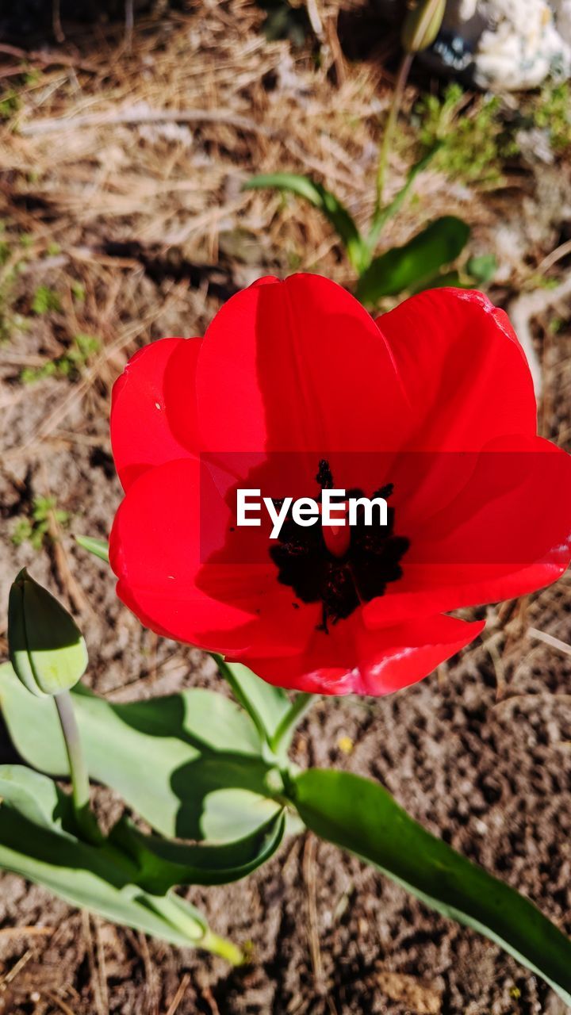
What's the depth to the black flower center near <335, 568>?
29.3 cm

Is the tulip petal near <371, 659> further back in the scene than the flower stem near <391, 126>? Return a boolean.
False

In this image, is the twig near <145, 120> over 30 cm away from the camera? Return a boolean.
True

